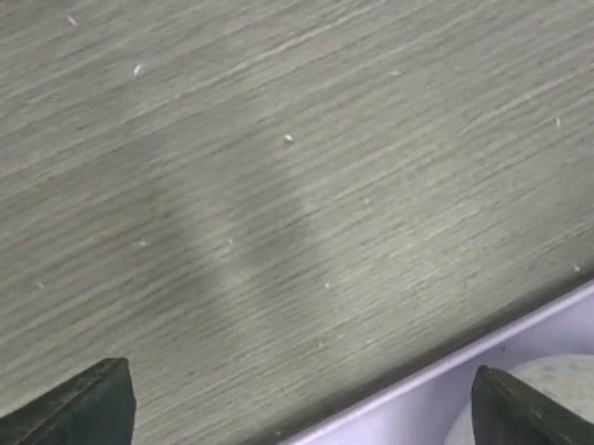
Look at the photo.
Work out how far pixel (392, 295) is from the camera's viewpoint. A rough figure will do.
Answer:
25 centimeters
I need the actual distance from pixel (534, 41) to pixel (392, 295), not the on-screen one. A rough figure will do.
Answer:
11 centimeters
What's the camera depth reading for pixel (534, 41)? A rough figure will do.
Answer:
26 centimeters
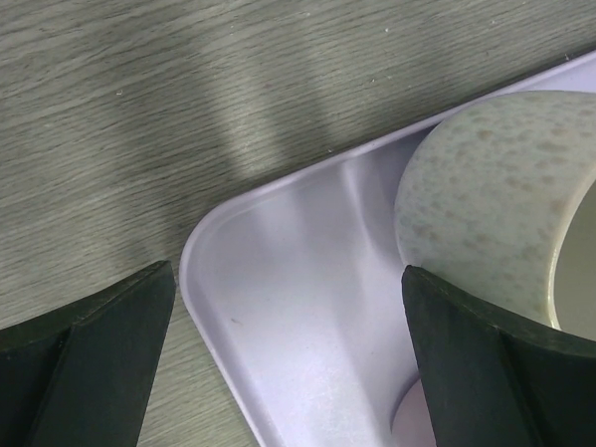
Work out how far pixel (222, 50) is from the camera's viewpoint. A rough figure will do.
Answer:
15 centimeters
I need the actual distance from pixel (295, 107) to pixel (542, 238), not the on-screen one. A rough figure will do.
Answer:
10 centimeters
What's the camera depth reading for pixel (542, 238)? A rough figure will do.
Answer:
11 centimeters
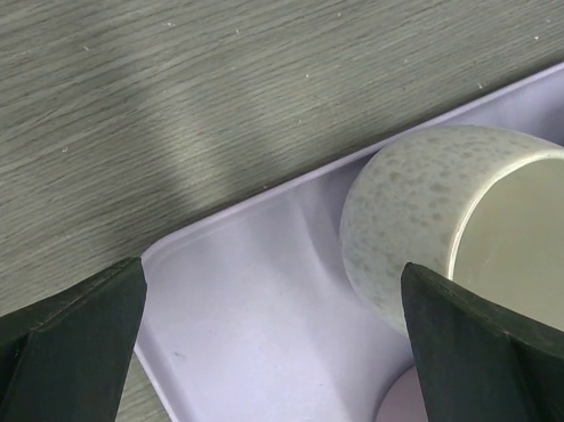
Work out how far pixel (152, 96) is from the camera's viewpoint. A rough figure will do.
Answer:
19 centimeters
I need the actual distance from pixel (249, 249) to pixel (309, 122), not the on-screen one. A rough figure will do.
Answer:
7 centimeters
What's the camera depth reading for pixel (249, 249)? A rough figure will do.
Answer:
21 centimeters
